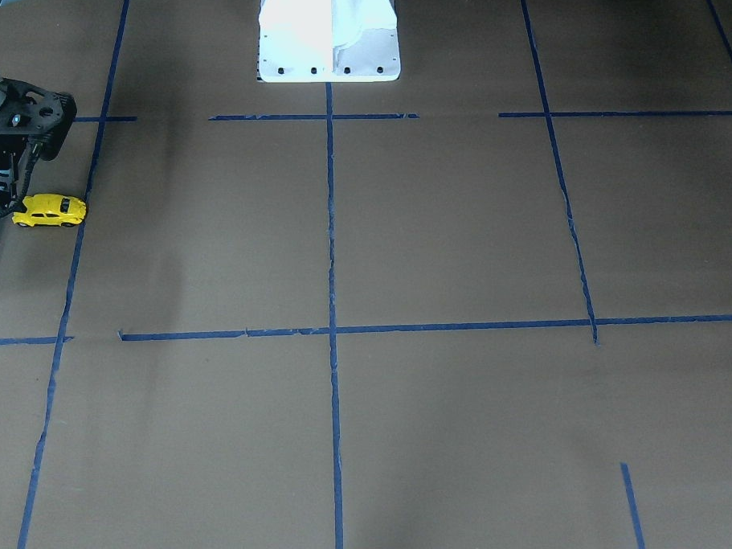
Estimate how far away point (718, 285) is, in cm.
89.1
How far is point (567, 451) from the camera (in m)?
0.776
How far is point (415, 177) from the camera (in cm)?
95.7
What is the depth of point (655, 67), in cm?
107.4
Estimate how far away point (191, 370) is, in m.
0.801
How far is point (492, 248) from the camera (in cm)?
90.3
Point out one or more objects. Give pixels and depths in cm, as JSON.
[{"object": "yellow beetle toy car", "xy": [45, 209], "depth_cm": 85.2}]
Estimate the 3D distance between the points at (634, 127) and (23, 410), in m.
1.095
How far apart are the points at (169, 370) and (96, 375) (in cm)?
10.1
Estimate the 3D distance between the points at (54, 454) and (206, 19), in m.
0.808
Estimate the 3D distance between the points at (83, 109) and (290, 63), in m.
0.376
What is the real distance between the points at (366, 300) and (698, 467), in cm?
52.5
